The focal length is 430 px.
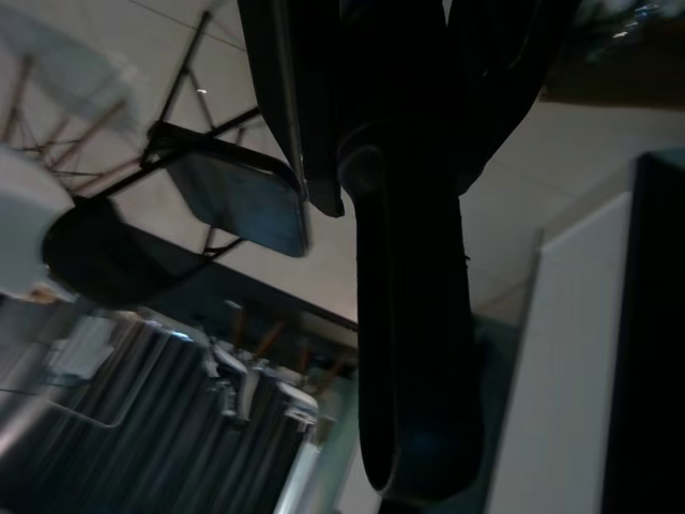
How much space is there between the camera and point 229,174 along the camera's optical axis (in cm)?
91.2

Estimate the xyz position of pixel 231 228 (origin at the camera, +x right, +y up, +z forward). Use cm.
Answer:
(-30.7, 9.8, 116.9)

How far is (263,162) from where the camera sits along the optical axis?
87.8 cm

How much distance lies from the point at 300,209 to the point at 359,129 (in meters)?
0.892

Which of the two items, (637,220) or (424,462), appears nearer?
(424,462)

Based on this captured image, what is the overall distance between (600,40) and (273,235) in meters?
0.788

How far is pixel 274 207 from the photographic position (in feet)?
3.172

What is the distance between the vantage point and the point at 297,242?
108.6cm

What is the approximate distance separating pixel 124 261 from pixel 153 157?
0.800 ft

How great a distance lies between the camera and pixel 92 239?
85.3 cm

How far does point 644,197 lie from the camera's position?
2.906ft

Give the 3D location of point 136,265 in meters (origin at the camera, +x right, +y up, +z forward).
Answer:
(-0.491, -0.002, 1.004)

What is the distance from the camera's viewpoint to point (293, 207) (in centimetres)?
93.5

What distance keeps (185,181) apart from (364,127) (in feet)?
3.441

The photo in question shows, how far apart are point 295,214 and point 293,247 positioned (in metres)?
0.177

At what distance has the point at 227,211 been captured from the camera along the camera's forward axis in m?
1.083

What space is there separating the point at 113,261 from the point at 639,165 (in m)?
1.173

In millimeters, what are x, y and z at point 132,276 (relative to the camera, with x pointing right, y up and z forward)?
(-502, -30, 1007)

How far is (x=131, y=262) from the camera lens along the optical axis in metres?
0.978
